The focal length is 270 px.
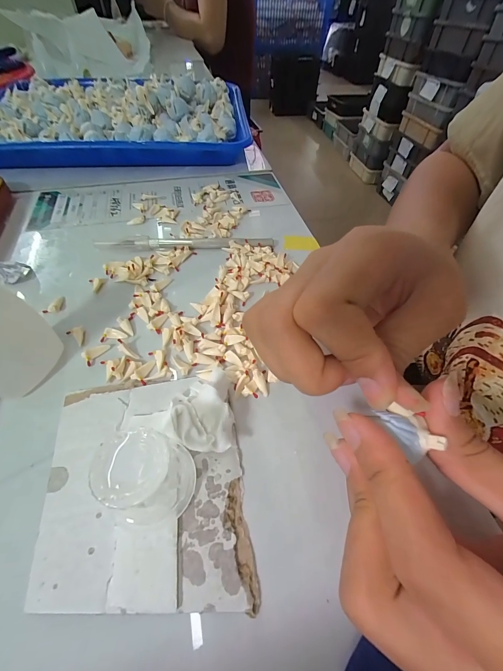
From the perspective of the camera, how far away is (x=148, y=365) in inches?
6.60

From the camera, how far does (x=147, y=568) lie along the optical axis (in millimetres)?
108

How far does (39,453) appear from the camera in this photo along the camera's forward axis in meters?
0.14

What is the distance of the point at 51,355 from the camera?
6.73 inches

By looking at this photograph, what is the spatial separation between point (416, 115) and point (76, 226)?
189.0 centimetres

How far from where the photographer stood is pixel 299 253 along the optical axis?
9.39 inches

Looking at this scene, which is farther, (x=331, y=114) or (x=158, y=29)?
(x=331, y=114)

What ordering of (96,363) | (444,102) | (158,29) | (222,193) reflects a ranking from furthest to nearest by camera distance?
(444,102)
(158,29)
(222,193)
(96,363)

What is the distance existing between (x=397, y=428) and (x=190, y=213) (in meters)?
0.26

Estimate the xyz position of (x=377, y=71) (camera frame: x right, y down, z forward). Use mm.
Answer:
(732, -1530, 1589)

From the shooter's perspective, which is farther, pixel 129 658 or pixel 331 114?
pixel 331 114

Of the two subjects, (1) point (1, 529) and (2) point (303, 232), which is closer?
(1) point (1, 529)

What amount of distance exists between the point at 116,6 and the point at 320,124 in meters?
1.73

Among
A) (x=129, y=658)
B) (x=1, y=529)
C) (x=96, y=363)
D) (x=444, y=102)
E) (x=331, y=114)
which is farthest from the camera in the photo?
(x=331, y=114)

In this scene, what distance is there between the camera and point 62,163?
303 millimetres

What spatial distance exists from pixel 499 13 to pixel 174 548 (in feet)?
5.95

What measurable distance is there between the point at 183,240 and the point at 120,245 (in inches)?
2.03

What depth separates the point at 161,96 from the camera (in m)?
0.33

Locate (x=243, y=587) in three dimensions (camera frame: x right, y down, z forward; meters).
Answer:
(-0.003, 0.100, 0.109)

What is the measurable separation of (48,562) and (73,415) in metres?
0.06

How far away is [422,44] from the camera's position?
4.378 ft

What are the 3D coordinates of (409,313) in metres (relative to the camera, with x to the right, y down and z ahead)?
(0.065, -0.009, 0.113)

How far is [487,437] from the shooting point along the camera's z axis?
0.655ft
